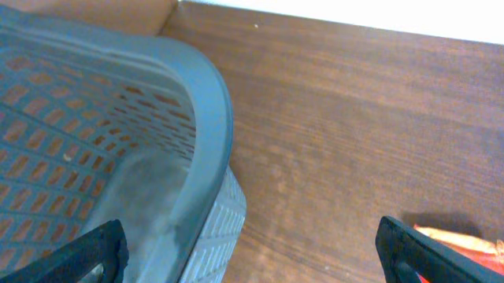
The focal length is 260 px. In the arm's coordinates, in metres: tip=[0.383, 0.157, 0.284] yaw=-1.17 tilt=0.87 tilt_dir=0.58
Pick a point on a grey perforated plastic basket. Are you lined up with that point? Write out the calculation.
Grey perforated plastic basket: pixel (116, 115)
Where the gripper would land if lowered straight down: (295, 243)
Error right in the image ≈ -0.203 m
Error up in the image ≈ 0.145 m
Image right, in the arm's axes = (cos(yaw), sin(yaw)) = (cos(-1.17), sin(-1.17)) = (0.390, -0.921)
Image up, in the arm's axes = (-sin(yaw), cos(yaw)) = (0.921, 0.390)
Move = error right · image right + error up · image up = -0.203 · (0.390, -0.921) + 0.145 · (0.921, 0.390) = (0.054, 0.244) m
Goal = tip + move = (0.383, 0.157) + (0.054, 0.244) = (0.437, 0.401) m
Length of the move = √(0.054² + 0.244²) = 0.250 m
Lined up (within 0.02 m)? 0.250 ≥ 0.02, so no
